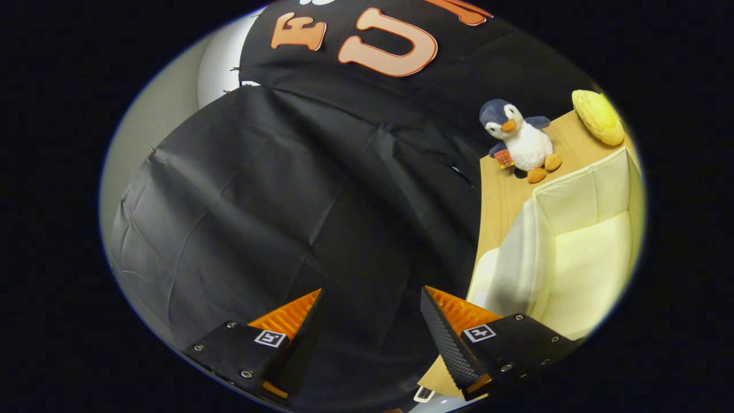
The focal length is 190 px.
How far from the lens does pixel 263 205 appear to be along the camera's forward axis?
1.874ft

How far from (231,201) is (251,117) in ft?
1.676

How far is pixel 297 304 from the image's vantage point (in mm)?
111

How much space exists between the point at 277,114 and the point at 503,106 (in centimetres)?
88.8

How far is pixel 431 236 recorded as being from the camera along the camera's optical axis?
83.8cm

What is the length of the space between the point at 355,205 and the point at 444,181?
42.1 cm

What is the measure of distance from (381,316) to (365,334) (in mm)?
104

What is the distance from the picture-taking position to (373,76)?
1.756ft

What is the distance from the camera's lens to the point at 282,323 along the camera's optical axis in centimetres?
8.5

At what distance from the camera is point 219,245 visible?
0.460 m

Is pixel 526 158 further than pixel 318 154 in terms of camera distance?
No

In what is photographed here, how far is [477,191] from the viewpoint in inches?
31.64

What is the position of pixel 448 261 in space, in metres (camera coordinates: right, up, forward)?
(0.372, -0.270, 0.845)

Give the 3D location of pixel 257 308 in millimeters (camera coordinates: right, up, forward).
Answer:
(-358, -339, 436)

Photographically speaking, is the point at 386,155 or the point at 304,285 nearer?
the point at 304,285

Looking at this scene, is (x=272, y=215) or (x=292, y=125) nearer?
(x=272, y=215)

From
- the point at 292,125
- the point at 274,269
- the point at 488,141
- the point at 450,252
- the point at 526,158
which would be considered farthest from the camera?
the point at 450,252

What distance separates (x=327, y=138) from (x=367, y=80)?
0.340 metres

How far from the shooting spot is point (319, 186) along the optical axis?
0.677 m

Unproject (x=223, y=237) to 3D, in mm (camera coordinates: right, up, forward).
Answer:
(-491, -88, 476)

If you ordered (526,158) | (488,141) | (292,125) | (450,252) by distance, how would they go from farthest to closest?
(450,252) > (292,125) > (488,141) > (526,158)

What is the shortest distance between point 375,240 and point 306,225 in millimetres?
263

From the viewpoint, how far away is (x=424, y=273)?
76.9 centimetres
